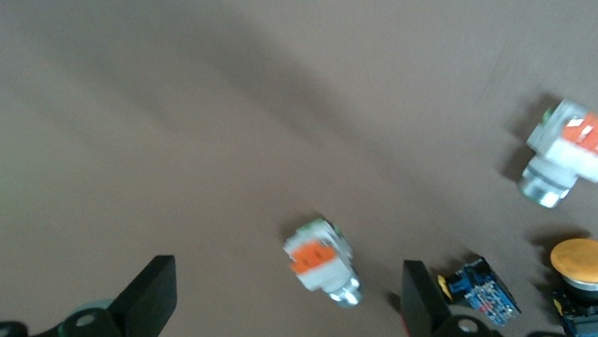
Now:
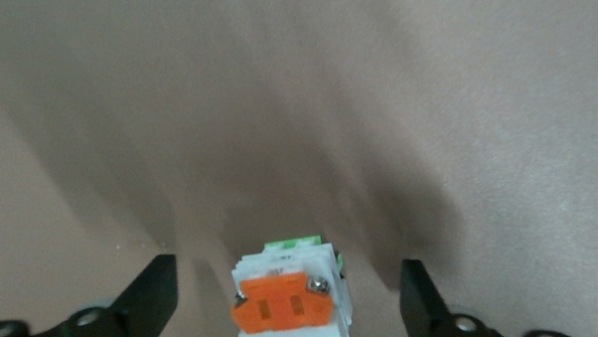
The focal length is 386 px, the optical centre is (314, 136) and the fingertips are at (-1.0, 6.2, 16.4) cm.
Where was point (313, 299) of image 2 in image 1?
[321, 251]
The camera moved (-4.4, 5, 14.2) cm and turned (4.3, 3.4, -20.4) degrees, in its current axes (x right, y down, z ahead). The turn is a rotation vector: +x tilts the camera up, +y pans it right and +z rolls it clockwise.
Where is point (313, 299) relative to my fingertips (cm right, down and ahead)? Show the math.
In image 1: (321, 251)
Lens distortion: small
With the camera's turn undone = (321, 251) rotated by (-4.3, -3.4, 20.4) degrees = (251, 274)
Disparity in x = 251 - 313 = -62 px
Pixels from centre = 251 - 314 = -63 px
Depth = (focal length * move right - pixels from centre * move ahead) / disparity = (386 * (-4.4) - (-63) * 14.2) / (-62) = (-1698.4 - (-894.6)) / (-62) = -803.8 / (-62) = 13.0 cm
Right of the camera = (x - centre x) * depth / focal length = (313 - 314) * 13.0 / 386 = 0.0 cm
Down from the camera = (y - centre y) * depth / focal length = (299 - 136) * 13.0 / 386 = 5.5 cm
Offset = (right, down, depth) - fingertips = (0.0, 5.5, 13.0) - (-1.0, 6.2, 16.4) = (1.0, -0.7, -3.4) cm
Between the fingers? maybe
